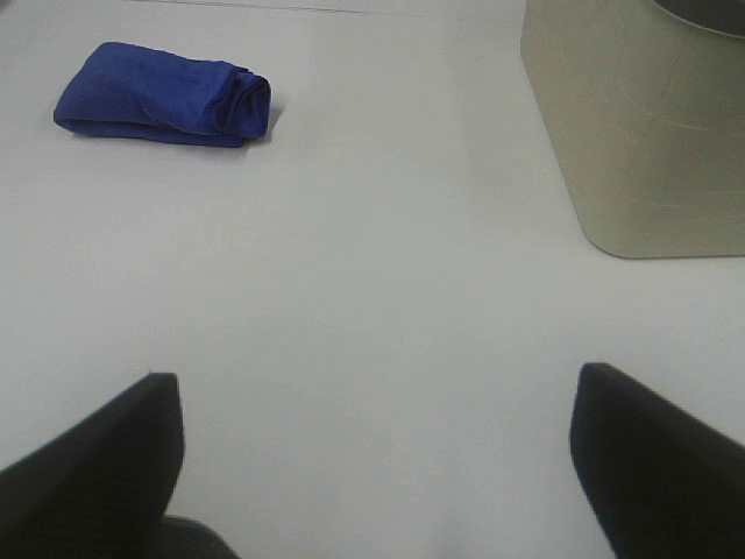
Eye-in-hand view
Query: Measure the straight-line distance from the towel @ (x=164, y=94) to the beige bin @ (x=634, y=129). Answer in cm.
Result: ~37.0 centimetres
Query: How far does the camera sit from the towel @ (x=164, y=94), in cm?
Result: Roughly 49.9 centimetres.
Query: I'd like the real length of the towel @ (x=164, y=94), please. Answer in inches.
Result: Somewhere around 7.1 inches.
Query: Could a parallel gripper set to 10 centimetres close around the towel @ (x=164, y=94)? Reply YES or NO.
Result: YES
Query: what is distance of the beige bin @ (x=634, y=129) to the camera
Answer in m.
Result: About 0.348 metres from the camera.
